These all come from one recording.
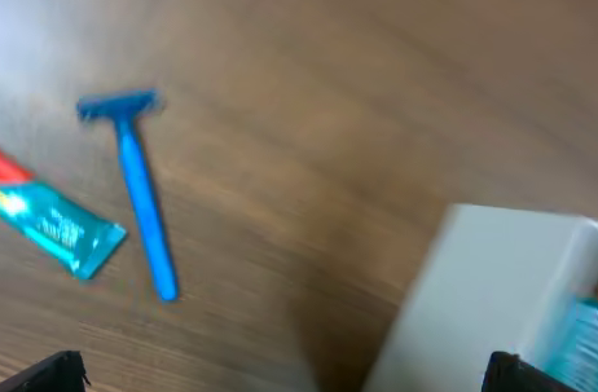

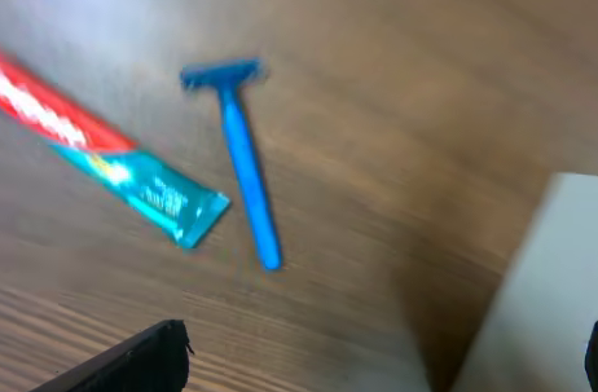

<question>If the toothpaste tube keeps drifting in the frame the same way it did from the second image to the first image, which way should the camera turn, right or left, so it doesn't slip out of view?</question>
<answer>left</answer>
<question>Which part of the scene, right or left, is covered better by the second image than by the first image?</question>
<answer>left</answer>
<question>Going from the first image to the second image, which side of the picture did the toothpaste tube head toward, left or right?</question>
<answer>right</answer>
